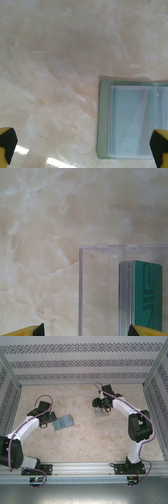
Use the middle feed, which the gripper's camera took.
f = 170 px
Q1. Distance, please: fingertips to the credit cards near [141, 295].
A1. 2.3 in

